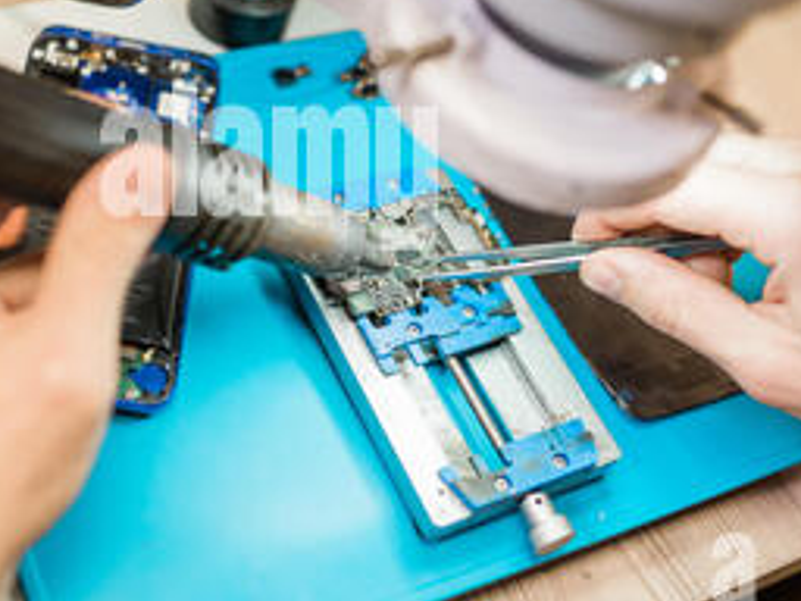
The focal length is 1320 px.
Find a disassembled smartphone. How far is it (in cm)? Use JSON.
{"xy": [158, 273], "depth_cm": 46.7}
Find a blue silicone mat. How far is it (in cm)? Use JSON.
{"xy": [311, 467], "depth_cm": 45.6}
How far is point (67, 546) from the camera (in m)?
0.42
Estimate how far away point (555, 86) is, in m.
0.34
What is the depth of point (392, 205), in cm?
49.4
